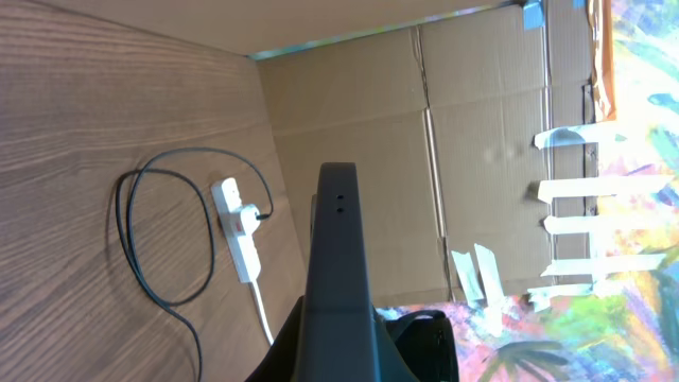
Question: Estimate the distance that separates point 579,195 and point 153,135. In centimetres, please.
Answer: 102.9 cm

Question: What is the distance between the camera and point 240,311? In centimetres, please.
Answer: 66.1 cm

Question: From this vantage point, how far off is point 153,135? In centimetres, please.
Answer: 49.5 cm

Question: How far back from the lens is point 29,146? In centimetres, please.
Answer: 32.4 cm

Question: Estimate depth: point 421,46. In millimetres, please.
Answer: 883 mm

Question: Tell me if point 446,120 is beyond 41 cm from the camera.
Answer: Yes

